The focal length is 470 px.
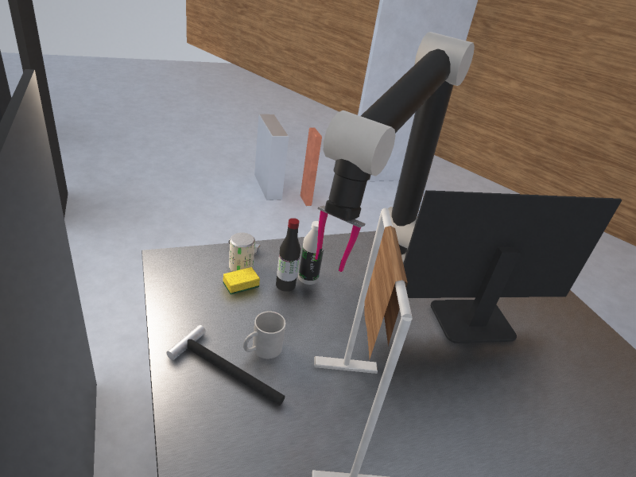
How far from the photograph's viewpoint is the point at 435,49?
118.1 cm

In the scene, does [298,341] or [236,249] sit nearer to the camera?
[298,341]

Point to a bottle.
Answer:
[288, 258]

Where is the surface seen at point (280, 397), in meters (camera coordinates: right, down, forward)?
(-0.086, 0.359, 1.074)

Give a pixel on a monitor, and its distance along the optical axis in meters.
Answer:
(498, 254), 1.239 meters

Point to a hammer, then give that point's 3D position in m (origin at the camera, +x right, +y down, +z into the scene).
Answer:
(222, 364), at (-0.226, 0.300, 1.129)

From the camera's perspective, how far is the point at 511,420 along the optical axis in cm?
114.0

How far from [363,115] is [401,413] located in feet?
2.254

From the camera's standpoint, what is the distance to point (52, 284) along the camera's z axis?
1.110 m

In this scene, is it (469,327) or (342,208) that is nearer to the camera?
(342,208)

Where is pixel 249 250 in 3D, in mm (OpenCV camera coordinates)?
(-203, 36, 1397)

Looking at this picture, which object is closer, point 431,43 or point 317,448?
point 317,448

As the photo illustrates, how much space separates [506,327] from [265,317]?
72.0 centimetres

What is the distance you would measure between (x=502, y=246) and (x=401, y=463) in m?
0.603

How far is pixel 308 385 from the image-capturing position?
3.748ft

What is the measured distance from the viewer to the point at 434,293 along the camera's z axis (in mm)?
1312

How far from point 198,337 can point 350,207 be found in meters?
0.520

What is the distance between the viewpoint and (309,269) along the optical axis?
4.639 ft

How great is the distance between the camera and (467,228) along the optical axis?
3.916 ft

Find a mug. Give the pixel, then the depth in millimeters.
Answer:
(267,340), 1154 millimeters

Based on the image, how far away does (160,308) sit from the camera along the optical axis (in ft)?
4.201
